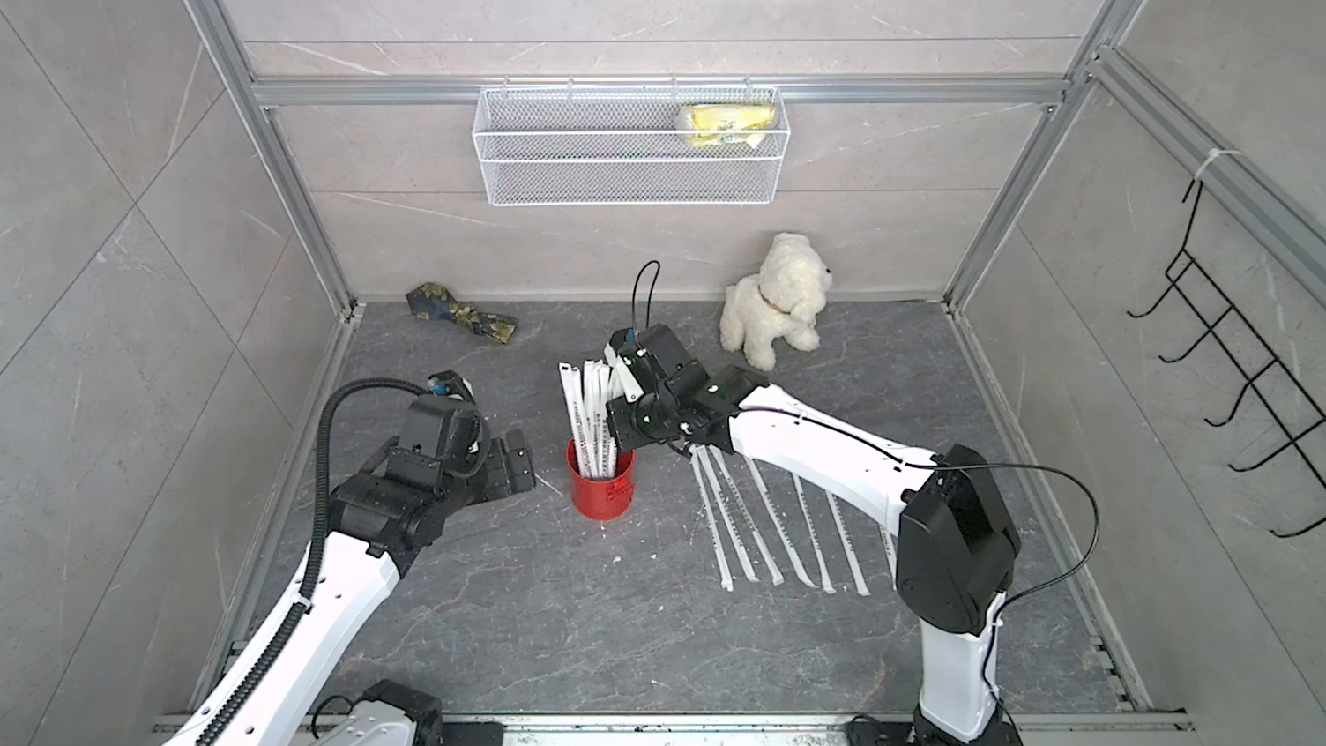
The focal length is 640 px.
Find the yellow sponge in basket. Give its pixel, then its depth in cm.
(711, 128), 86.7 cm
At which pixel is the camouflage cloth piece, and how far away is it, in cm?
(433, 300), 117.9 cm
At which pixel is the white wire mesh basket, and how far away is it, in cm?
(674, 138), 91.8 cm
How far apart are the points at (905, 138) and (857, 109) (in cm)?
10.2
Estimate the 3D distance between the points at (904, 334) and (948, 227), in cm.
20.5
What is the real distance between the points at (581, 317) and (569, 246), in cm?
13.3
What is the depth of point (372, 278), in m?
1.24
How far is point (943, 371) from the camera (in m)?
1.13
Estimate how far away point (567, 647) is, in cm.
83.5
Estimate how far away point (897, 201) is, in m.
1.10
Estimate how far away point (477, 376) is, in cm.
112.1
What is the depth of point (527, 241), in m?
1.18
